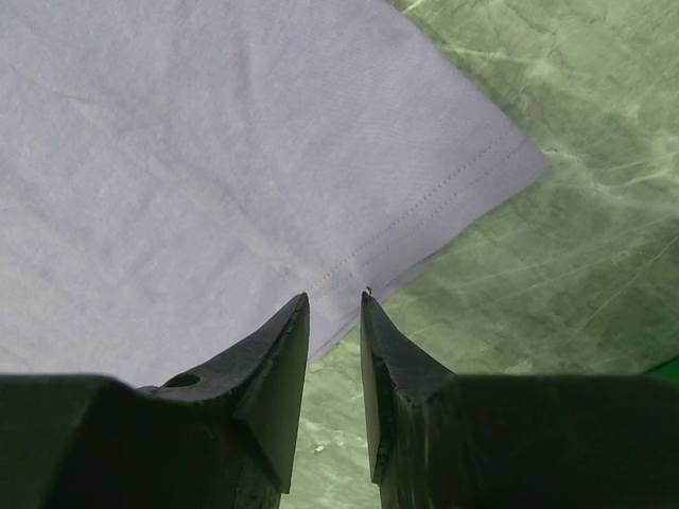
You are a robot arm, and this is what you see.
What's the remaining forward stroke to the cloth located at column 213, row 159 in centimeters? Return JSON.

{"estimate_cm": 5.8}

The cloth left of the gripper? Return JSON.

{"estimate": true}

